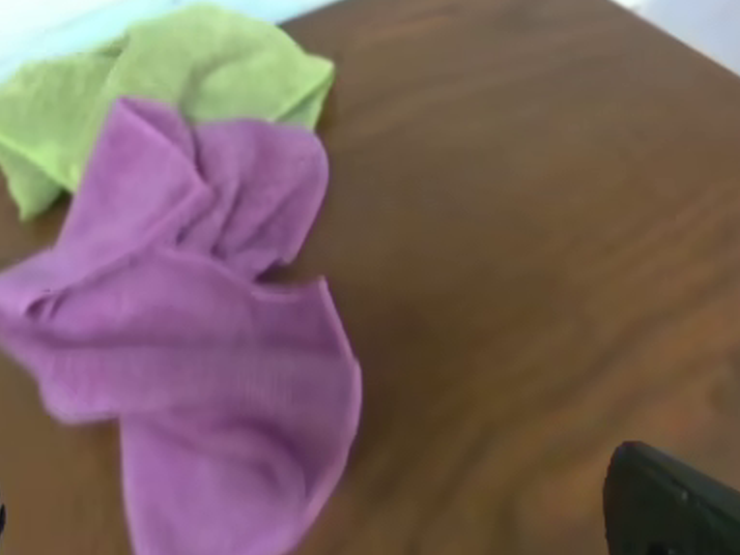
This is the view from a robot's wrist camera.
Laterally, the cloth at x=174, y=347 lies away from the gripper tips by 4.9 centimetres to the left.
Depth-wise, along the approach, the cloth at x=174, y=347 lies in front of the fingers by 14.7 centimetres.
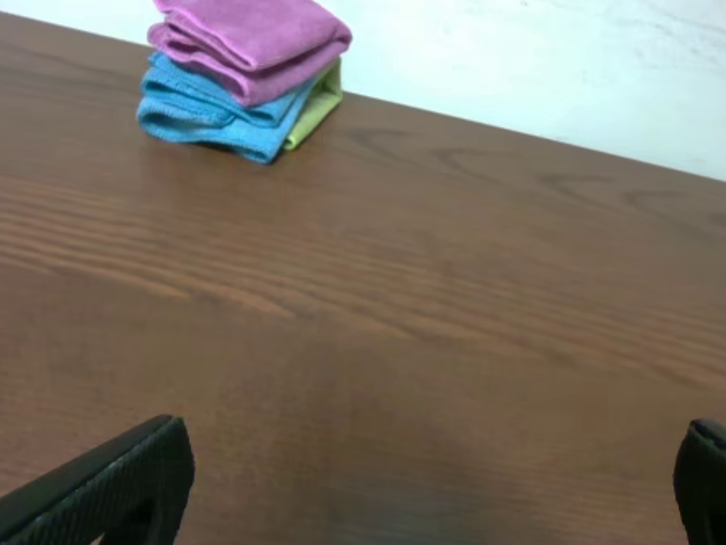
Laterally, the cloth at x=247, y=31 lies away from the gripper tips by 14.3 centimetres to the left.
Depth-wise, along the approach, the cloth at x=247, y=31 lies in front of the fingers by 37.6 centimetres.
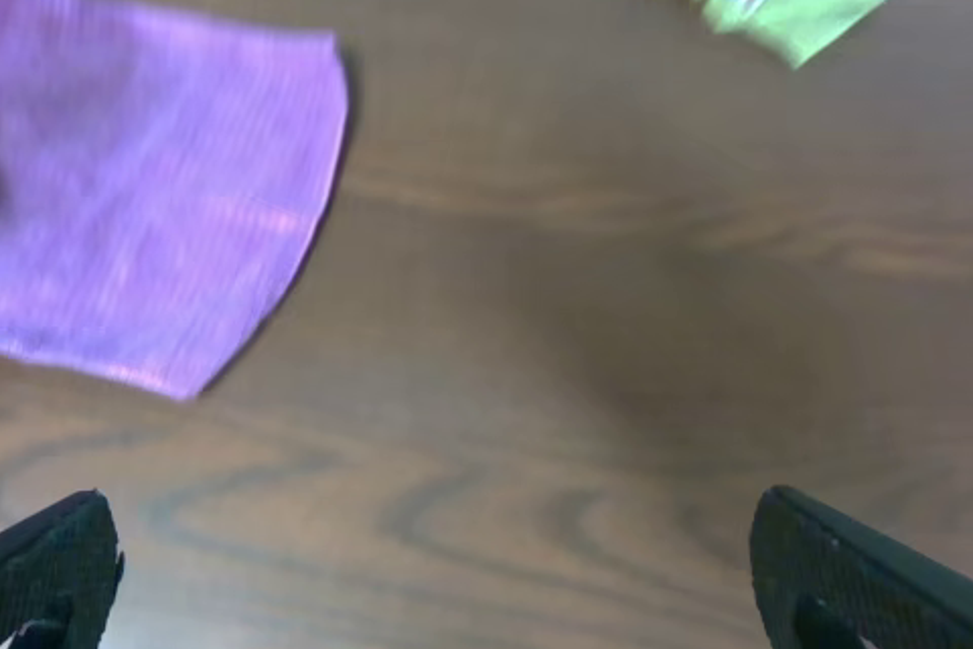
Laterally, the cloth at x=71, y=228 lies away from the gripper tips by 24.0 centimetres to the left.
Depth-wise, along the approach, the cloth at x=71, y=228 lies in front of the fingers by 34.8 centimetres.
